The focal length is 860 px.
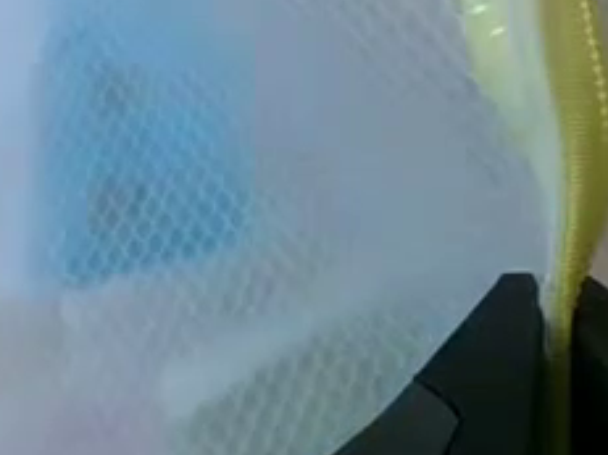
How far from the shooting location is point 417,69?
18.3 cm

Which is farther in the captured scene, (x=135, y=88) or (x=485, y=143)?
(x=135, y=88)

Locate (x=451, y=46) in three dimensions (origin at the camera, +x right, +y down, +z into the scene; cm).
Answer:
(3.2, -3.9, 18.1)

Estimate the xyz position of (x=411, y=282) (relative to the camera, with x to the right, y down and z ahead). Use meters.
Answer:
(0.022, 0.011, 0.173)

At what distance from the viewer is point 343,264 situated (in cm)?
18.0

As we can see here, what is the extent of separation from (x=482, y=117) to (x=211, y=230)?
2.53 inches

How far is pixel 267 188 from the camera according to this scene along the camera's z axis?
0.627 feet

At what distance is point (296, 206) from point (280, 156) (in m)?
0.012

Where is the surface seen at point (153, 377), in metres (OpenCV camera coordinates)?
(-0.030, 0.031, 0.190)

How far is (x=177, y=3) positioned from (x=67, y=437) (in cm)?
10.1

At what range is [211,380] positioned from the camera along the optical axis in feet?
0.607

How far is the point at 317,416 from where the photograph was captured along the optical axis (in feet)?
0.569

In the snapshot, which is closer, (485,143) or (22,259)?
(485,143)

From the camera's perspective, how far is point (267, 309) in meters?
0.185

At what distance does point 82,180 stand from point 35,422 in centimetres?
5.4

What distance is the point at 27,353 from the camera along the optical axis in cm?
20.4

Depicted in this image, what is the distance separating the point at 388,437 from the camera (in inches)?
2.57

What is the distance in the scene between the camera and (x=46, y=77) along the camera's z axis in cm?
22.3

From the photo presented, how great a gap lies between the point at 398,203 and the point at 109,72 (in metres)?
0.083

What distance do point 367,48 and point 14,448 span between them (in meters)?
0.114
